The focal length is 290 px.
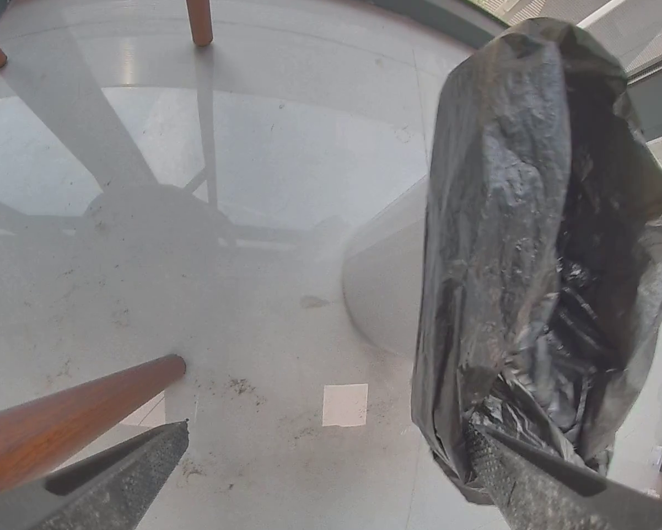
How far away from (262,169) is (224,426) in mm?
293

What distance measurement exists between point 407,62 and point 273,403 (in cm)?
52.8

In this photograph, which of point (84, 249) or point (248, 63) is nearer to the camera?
point (84, 249)

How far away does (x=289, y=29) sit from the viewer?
13.89 inches

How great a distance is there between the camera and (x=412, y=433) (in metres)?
0.337

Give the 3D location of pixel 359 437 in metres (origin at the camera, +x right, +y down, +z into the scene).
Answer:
(0.037, 0.210, 0.314)

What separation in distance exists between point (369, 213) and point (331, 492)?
35.6cm

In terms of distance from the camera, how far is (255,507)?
0.267m

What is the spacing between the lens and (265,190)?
1.039 ft

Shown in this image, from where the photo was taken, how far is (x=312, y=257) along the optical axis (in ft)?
1.060

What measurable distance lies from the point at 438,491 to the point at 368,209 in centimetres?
42.0

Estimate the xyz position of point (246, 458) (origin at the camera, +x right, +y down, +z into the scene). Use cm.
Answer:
(-9.5, 22.0, 27.4)

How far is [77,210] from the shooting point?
25.3cm

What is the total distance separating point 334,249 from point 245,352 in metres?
0.153

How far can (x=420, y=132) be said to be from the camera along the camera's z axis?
15.37 inches

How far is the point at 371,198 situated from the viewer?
353mm

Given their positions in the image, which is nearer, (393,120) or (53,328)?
(53,328)

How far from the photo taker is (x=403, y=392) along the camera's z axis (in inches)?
13.28

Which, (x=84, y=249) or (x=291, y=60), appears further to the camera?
(x=291, y=60)

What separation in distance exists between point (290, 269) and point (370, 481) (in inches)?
11.53

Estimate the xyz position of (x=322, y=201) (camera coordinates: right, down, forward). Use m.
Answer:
(-0.009, -0.074, 0.334)
